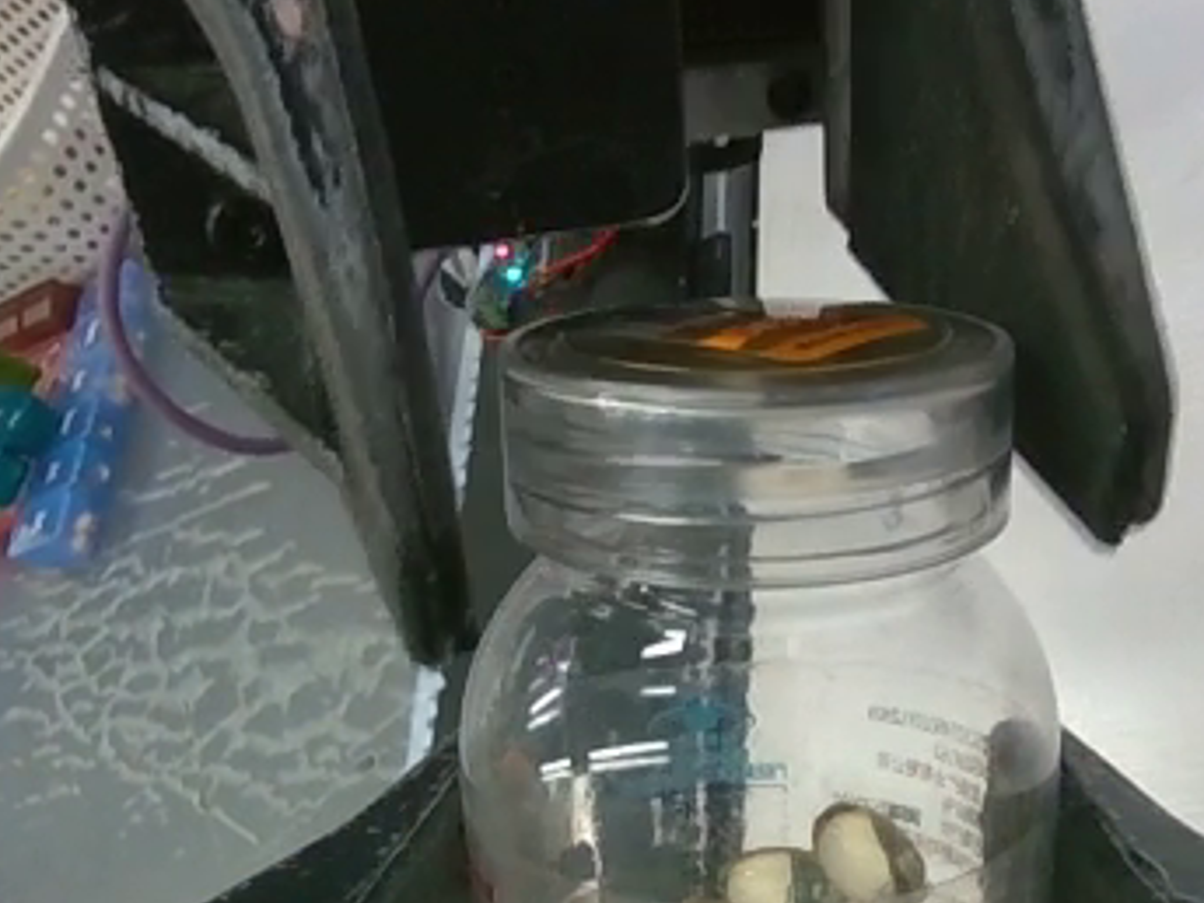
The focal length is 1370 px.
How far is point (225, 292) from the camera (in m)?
0.14
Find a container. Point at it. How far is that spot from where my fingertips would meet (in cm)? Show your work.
Where the fingertips would meet: pixel (770, 740), depth ~ 14.9 cm
Container: pixel (761, 729), depth ~ 9.4 cm
Ahead = object depth - fingertip depth = 9.4 - 14.9 = -5.5 cm
Right of the fingertips ~ 0.0 cm
Down from the fingertips ~ -0.7 cm
Distance = sqrt(ahead**2 + right**2 + down**2) = sqrt((-5.5)**2 + 0.0**2 + (-0.7)**2) = 5.5 cm
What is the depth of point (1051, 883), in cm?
11.7
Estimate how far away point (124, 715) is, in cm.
58.6
